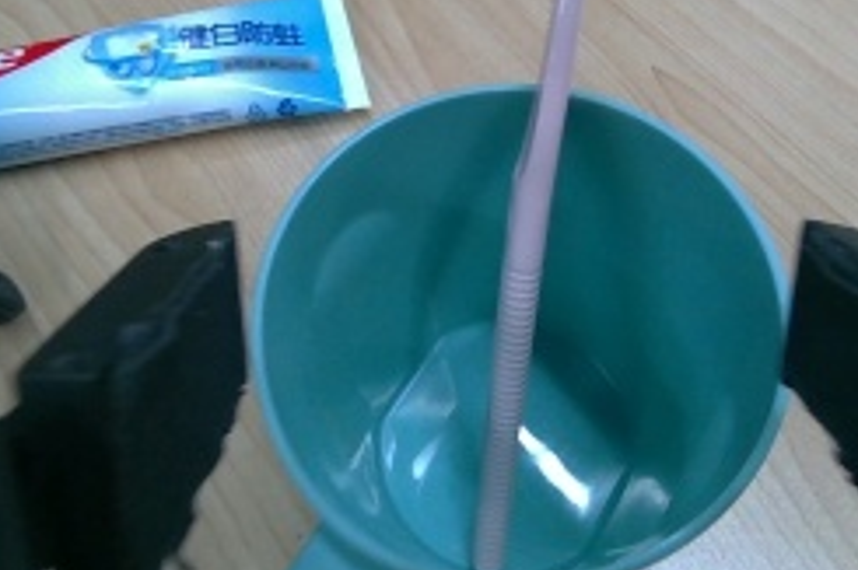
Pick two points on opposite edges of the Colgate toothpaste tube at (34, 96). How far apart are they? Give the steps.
Real size ≈ 3.7 cm
Opposite edges: (26, 47), (45, 157)
Apparent size = sqrt((45 - 26)^2 + (157 - 47)^2) = 112 px
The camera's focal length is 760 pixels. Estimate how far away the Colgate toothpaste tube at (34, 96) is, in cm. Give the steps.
Distance = focal length * real size / apparent size = 760 * 3.7 / 112 = 25.1 cm
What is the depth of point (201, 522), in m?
0.204
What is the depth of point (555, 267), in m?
0.187
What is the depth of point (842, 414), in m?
0.084
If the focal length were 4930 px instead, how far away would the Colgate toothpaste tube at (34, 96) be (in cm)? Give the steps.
Distance = focal length * real size / apparent size = 4930 * 3.7 / 112 = 162.9 cm
